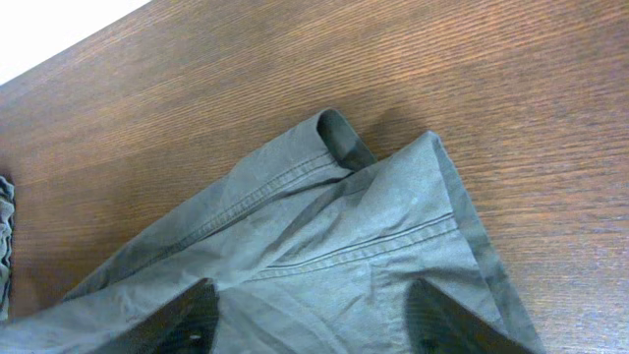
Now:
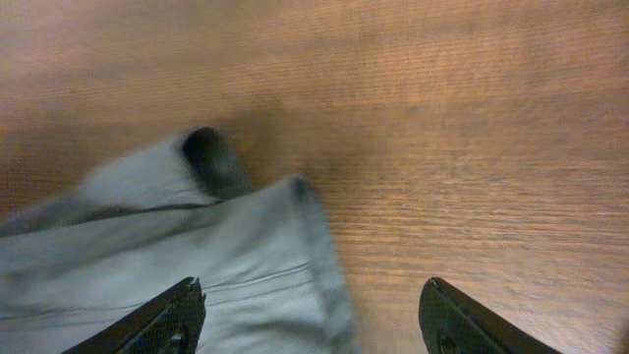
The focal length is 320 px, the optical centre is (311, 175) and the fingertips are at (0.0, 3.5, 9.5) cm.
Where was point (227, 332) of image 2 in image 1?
[385, 281]
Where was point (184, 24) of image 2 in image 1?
[257, 38]
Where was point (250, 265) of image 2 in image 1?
[397, 219]
